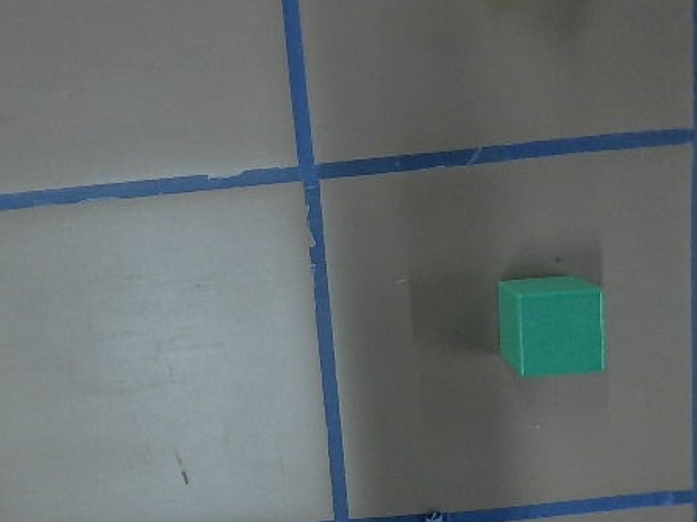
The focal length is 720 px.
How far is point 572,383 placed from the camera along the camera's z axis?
18.88 inches

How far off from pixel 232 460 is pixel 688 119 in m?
0.36

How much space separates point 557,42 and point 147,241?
280mm

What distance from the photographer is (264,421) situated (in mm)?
475

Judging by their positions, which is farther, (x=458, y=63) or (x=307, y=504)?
(x=307, y=504)

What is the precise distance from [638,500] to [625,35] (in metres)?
0.30

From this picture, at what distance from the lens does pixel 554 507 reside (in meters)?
0.49

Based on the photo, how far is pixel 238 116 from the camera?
44.8 centimetres

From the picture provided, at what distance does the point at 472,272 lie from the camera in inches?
18.39

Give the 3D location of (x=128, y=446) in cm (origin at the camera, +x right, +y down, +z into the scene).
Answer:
(-14.7, 12.4, 47.4)

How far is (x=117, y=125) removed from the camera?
0.45m

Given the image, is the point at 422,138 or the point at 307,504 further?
the point at 307,504

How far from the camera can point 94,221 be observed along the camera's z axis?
1.487 ft

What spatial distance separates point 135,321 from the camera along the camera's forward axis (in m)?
0.46

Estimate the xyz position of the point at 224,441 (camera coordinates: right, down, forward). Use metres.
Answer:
(-0.083, 0.121, 0.476)

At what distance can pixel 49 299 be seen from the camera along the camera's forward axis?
45.8 centimetres

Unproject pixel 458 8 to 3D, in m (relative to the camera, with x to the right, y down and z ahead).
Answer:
(0.066, -0.151, 0.445)

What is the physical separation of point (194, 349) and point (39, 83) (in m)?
0.19

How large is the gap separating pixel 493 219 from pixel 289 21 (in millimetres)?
175

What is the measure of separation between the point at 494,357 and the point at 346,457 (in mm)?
118
